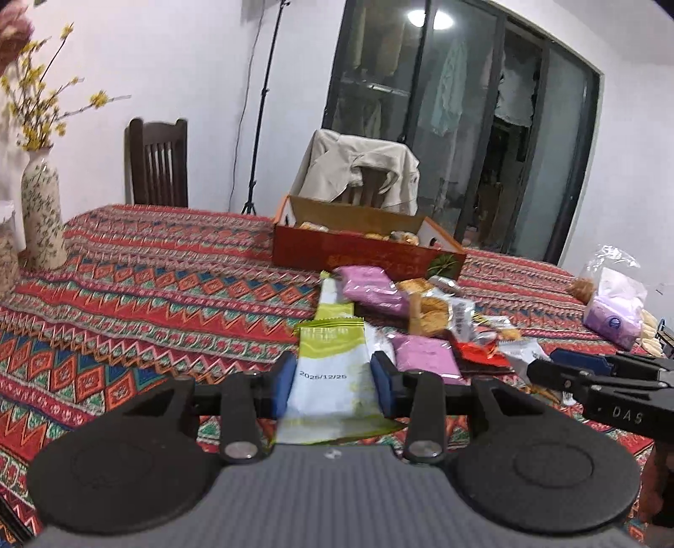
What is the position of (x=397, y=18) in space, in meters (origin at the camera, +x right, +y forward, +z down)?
(0.436, 1.582, -1.821)

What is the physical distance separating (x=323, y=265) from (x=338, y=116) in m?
1.782

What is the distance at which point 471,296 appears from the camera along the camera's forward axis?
1.698 feet

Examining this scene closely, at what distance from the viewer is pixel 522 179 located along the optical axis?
2110mm

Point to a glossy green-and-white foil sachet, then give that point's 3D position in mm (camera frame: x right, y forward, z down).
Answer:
[326,371], at (-3, 134, 40)

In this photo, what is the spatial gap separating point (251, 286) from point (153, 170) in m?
0.711

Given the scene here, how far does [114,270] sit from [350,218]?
1.608 feet

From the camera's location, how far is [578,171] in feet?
6.652

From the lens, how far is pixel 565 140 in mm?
1936

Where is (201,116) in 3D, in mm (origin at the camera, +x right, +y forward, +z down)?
(-577, 1144, -712)

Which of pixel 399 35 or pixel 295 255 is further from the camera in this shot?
pixel 399 35

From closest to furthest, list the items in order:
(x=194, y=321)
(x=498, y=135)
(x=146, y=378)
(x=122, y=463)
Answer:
(x=122, y=463), (x=146, y=378), (x=194, y=321), (x=498, y=135)

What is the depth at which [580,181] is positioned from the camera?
2064mm

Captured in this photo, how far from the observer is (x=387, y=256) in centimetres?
49.8

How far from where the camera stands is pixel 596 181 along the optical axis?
1.968 meters

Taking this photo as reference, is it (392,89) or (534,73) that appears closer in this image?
(392,89)

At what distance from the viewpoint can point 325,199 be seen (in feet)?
4.323

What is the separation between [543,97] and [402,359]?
105.32 inches
